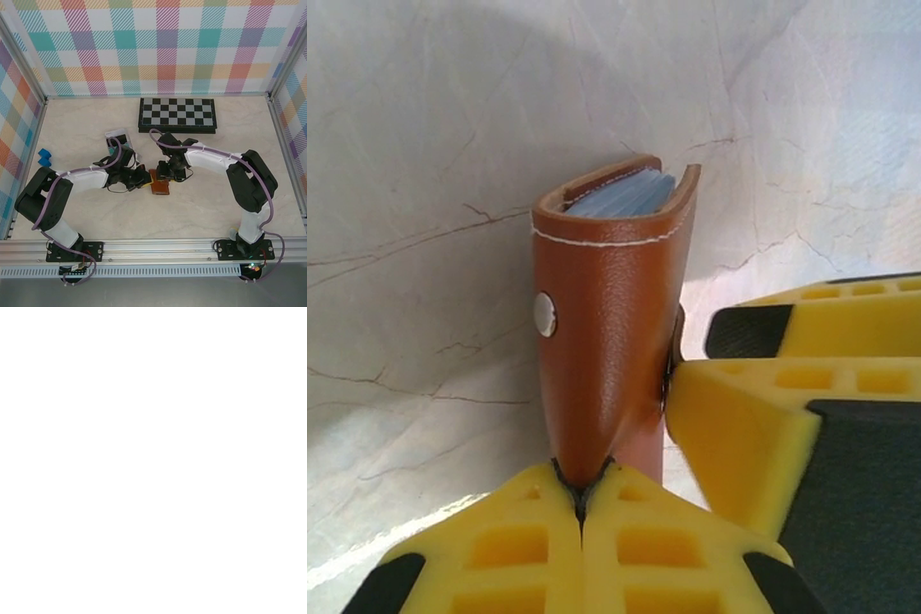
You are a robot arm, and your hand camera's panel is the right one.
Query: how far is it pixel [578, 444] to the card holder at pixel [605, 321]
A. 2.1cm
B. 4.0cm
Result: A
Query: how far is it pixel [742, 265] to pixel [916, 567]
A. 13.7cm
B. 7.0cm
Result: A
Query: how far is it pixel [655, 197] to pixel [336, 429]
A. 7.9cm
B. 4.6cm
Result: A
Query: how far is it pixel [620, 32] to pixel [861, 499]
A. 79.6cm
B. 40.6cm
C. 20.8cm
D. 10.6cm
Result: D
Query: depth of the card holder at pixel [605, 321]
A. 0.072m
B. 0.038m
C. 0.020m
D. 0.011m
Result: A
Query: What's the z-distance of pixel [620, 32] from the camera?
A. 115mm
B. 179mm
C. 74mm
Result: A
